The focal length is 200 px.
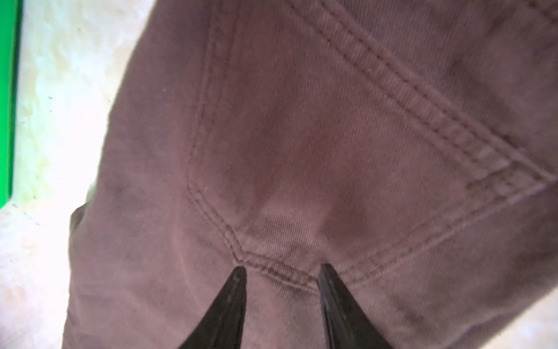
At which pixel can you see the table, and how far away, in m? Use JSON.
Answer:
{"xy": [54, 121], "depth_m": 0.171}

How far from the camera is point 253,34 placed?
0.098 meters

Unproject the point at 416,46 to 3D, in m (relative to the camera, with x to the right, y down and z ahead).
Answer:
(0.053, -0.046, 0.077)

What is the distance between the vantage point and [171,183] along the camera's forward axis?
135mm

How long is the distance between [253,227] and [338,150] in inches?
2.76

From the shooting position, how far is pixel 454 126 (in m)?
0.079

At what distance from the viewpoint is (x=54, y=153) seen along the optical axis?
0.595 feet

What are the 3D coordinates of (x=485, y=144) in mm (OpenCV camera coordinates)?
(81, -10, 78)

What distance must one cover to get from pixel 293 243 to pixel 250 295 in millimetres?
52

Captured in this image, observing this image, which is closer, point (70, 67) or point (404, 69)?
point (404, 69)

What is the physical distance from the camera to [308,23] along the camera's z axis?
0.288ft

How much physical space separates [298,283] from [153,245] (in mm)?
112

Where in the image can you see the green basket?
(5,91)

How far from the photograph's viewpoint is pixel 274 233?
12.5cm

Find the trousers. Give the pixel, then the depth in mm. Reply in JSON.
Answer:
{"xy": [302, 136], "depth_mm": 107}

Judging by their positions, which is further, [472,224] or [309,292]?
[309,292]

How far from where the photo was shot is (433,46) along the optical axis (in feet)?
0.248

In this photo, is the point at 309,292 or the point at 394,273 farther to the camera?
the point at 309,292

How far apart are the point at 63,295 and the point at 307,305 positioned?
0.314m

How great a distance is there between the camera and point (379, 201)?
0.331ft
